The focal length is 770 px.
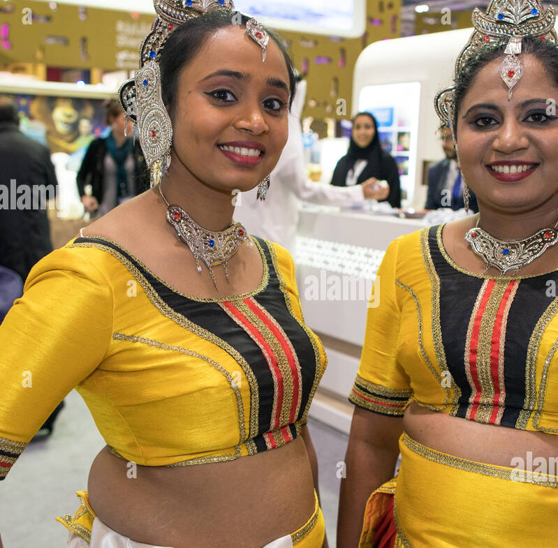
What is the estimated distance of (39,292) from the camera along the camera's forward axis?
1.08 metres

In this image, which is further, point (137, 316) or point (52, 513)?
point (52, 513)

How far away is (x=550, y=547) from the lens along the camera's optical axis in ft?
3.83

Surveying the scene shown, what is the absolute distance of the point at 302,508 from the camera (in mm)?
1279

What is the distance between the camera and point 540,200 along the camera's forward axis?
121cm

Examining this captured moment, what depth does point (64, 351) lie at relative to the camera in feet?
3.47

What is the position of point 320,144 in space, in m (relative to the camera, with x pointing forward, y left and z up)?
(11.56, -0.62, 1.91)

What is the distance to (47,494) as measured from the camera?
3434 mm

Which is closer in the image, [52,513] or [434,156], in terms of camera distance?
[52,513]

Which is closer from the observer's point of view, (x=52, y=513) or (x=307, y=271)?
(x=52, y=513)

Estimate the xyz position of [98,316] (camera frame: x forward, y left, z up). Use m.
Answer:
(1.08, 0.25, -0.06)

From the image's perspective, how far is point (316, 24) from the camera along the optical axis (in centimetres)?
741

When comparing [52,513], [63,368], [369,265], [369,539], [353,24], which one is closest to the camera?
[63,368]

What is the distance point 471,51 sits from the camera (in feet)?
4.28

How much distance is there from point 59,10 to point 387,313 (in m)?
11.0

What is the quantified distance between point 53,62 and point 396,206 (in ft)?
24.9

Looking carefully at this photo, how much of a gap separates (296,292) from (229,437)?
0.34m

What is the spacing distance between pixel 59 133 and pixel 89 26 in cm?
178

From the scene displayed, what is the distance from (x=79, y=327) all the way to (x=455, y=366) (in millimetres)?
598

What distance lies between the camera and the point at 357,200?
450 cm

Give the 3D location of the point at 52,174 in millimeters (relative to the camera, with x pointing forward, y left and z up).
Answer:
(4355, 1222, 533)

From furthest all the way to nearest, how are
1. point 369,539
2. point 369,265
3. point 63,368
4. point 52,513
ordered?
point 369,265
point 52,513
point 369,539
point 63,368

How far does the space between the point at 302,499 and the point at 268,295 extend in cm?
35
